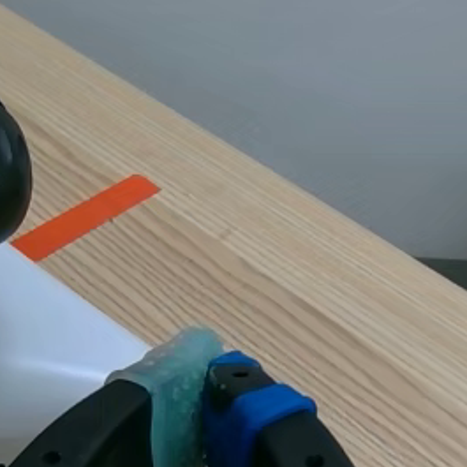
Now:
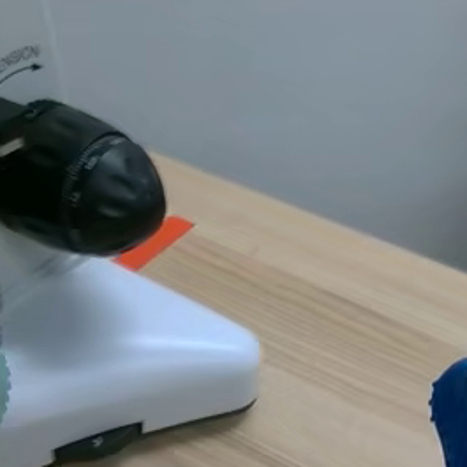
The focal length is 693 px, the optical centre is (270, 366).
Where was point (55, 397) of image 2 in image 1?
out of view
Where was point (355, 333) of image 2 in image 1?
[321, 364]
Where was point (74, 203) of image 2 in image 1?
out of view
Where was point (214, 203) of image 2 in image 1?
[192, 164]
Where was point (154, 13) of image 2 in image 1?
out of view
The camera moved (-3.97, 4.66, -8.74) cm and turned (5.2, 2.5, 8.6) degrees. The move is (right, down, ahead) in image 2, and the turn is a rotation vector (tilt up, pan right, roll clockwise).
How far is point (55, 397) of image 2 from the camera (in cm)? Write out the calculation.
In image 1: out of view, so can't triangulate
Estimated depth ≈ 30.0 cm
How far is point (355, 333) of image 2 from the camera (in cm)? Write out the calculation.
In image 1: (321, 364)
Lens distortion: small
With the camera's turn undone = (321, 364) rotated by (-5.2, -2.5, -8.6) degrees = (295, 421)
Disparity in y = 421 - 333 = 88 px
Pixels from centre = 421 - 366 = 55 px
Depth = (focal length · move down - pixels from centre · move ahead) / disparity = (693 · 4.66 - 55 · (-8.74)) / 88 = (3229.38 - (-480.7)) / 88 = 3710.08 / 88 = 42.2 cm
